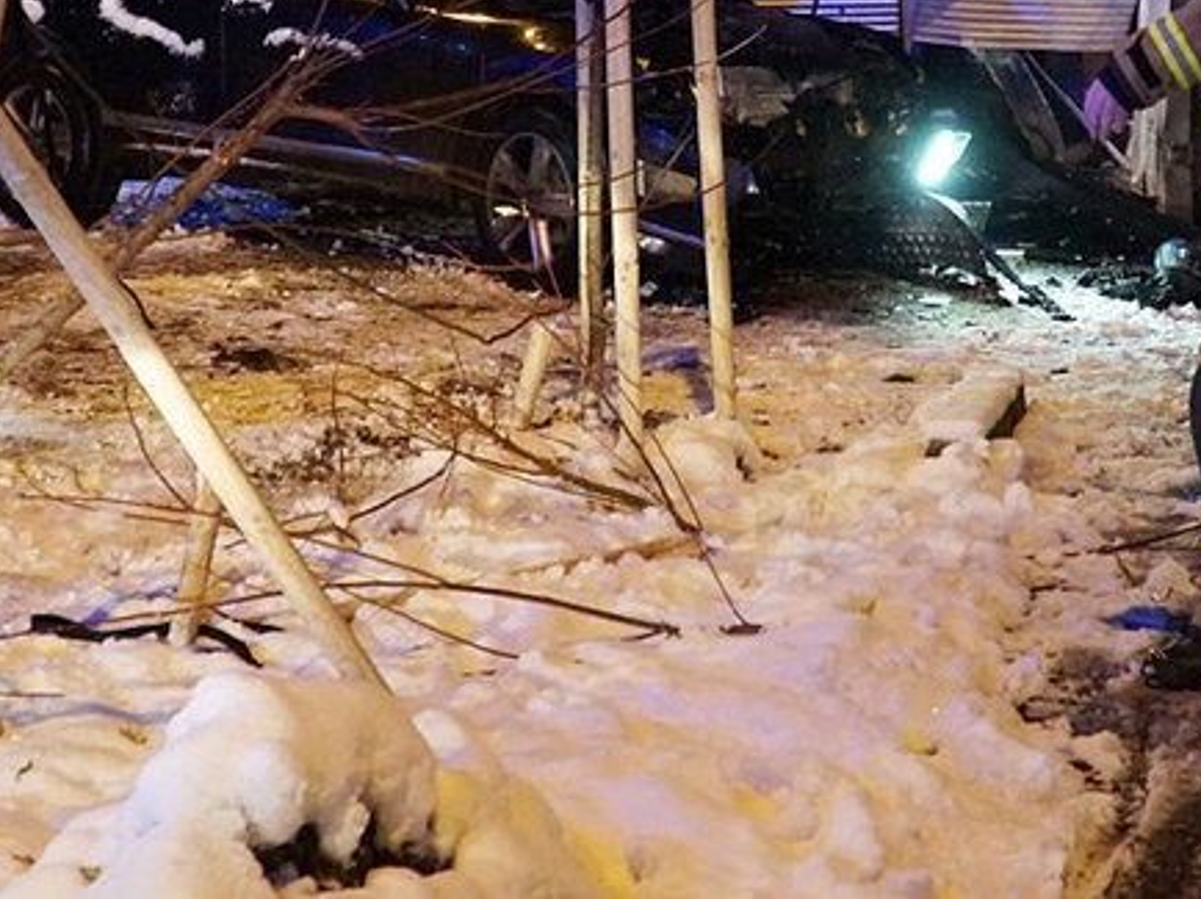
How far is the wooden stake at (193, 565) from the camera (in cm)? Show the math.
Edge pixels: (212, 490), (183, 645)
Actual size ≈ 32.0 cm
Apparent size = √((212 − 183)² + (645 − 490)²) = 158 px
Focal length ≈ 2440 px
Distance = focal length × actual size ÷ apparent size = 2440 × 32.0 ÷ 158 = 494.2 cm
